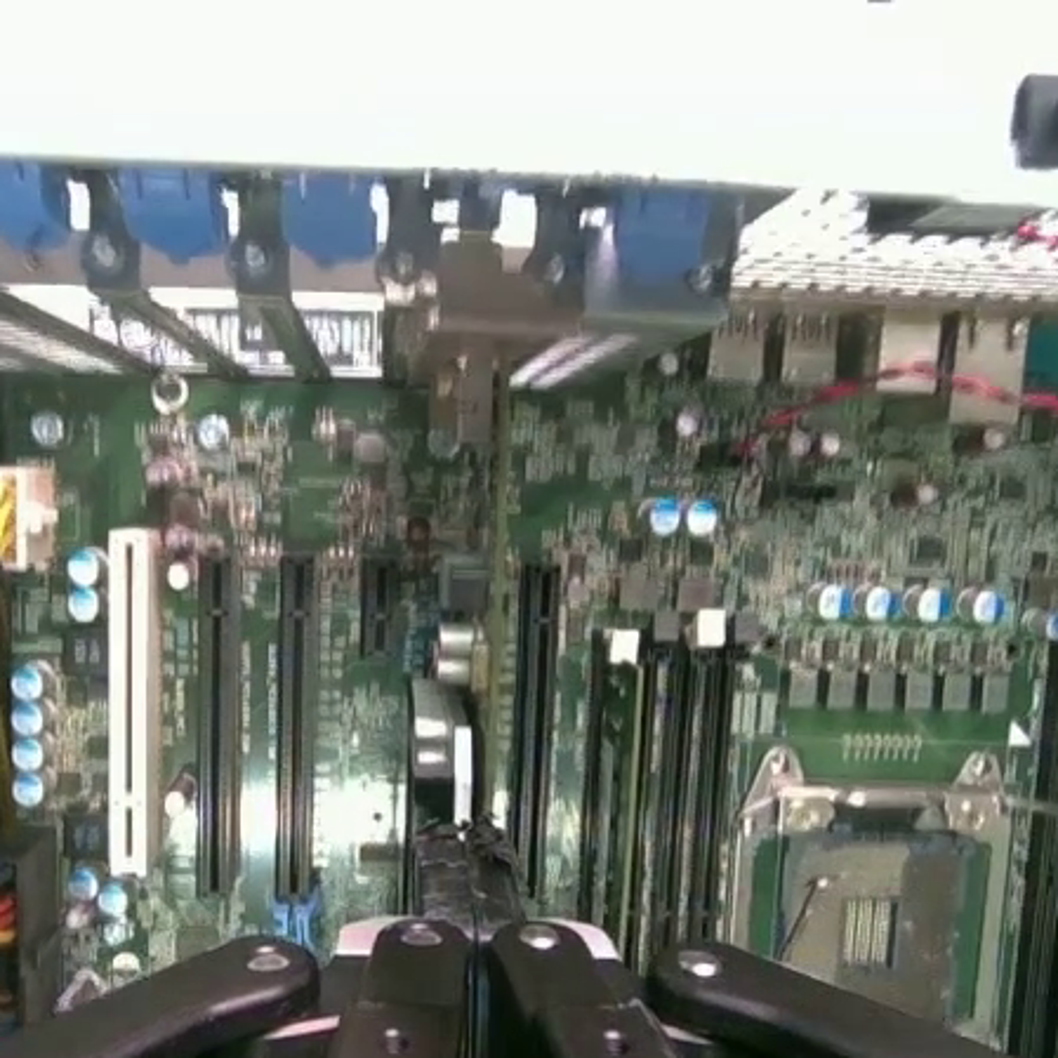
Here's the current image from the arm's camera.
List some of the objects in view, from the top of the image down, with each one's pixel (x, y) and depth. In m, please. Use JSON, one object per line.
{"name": "blue plastic clip", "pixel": [180, 215], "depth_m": 0.113}
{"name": "blue plastic clip", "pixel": [331, 220], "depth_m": 0.116}
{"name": "blue plastic clip", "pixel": [660, 234], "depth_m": 0.116}
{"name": "silver round metal part", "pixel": [168, 392], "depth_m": 0.232}
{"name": "silver round metal part", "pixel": [45, 427], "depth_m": 0.232}
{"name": "white expansion slot", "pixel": [133, 559], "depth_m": 0.225}
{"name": "black memory slot", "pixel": [538, 592], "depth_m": 0.233}
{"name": "black memory slot", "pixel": [298, 663], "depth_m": 0.239}
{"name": "black memory slot", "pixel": [217, 705], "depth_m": 0.238}
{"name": "black memory slot", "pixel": [597, 783], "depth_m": 0.244}
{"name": "silver round metal part", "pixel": [418, 934], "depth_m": 0.113}
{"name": "silver round metal part", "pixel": [540, 936], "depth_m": 0.113}
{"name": "silver round metal part", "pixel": [701, 964], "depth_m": 0.101}

